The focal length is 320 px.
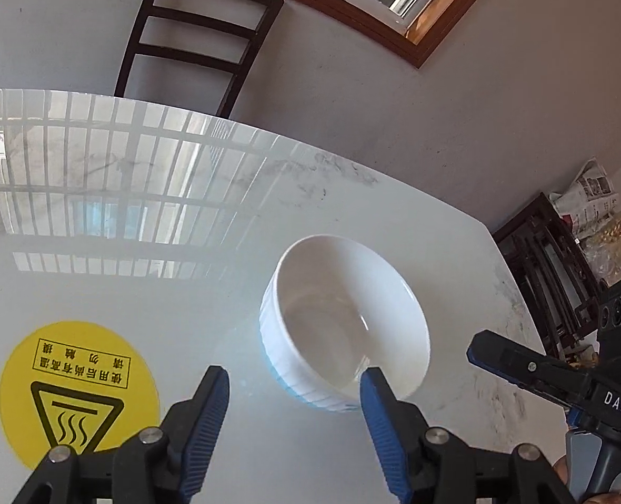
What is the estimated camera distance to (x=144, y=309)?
0.18 metres

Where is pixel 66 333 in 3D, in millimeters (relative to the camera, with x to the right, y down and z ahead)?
(-141, 43, 143)

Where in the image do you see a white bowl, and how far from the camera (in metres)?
(344, 328), 0.249 metres

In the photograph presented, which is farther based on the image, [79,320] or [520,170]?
[520,170]

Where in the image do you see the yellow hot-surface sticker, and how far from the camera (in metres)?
(74, 394), 0.127 metres

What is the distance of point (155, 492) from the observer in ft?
0.17

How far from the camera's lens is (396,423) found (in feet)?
0.26

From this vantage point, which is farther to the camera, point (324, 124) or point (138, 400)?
point (324, 124)

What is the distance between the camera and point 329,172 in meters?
0.41

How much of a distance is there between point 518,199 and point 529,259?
1.266ft

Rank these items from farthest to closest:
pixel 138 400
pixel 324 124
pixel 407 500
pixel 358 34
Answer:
pixel 324 124 → pixel 358 34 → pixel 138 400 → pixel 407 500

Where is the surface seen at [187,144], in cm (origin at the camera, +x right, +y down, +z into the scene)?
(-12.3, -11.2, 30.2)

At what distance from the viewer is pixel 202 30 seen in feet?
2.23

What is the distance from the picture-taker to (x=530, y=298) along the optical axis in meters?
1.92

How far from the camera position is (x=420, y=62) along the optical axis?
908mm

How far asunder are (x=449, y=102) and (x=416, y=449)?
130.5 centimetres

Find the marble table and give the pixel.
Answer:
(99, 260)

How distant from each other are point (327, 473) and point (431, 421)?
12.1cm

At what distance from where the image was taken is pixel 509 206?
1795 millimetres

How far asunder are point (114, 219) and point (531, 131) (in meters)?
1.76
